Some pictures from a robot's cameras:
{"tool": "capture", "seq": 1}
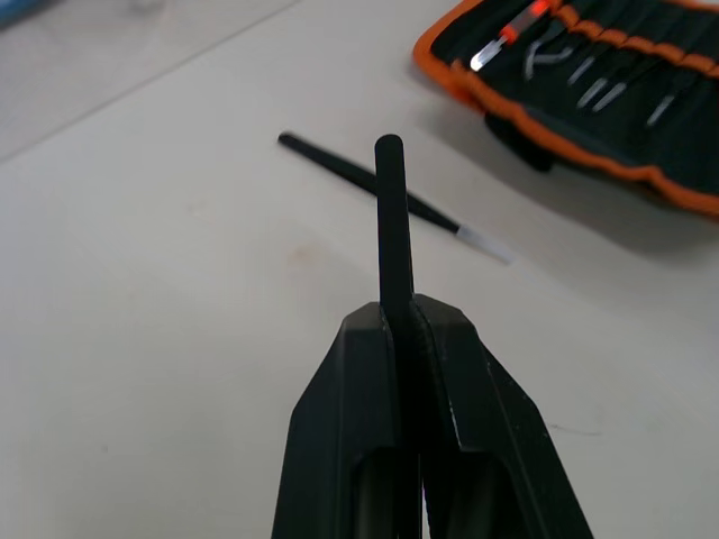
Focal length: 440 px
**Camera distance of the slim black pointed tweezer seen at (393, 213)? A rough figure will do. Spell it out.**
Eleven centimetres.

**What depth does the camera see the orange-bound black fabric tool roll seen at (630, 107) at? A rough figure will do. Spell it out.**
Twenty-three centimetres.

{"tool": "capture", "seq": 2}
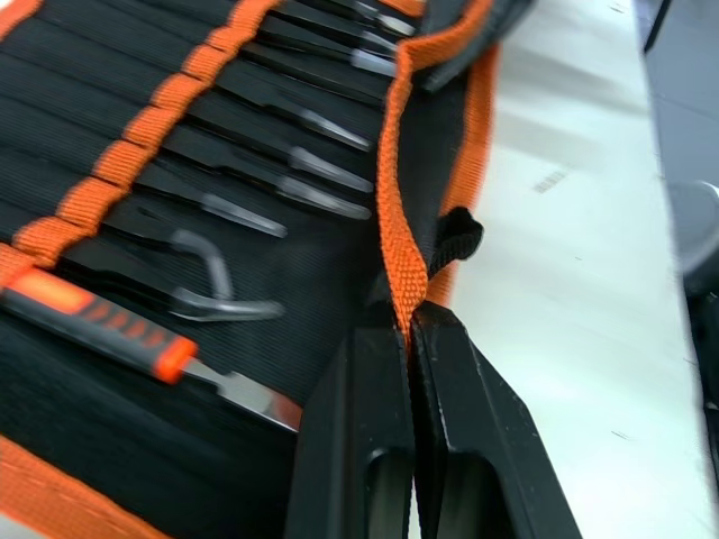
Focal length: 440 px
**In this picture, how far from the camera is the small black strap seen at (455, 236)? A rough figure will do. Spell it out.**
Twelve centimetres.

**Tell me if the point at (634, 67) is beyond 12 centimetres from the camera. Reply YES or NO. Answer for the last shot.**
YES.

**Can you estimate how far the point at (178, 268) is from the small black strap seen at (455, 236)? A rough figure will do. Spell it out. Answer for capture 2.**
Seven centimetres.

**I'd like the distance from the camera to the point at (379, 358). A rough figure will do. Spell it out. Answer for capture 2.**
Seven centimetres.

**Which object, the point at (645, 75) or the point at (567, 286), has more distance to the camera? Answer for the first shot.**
The point at (645, 75).

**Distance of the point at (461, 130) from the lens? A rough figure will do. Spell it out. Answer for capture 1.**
Twenty-four centimetres.

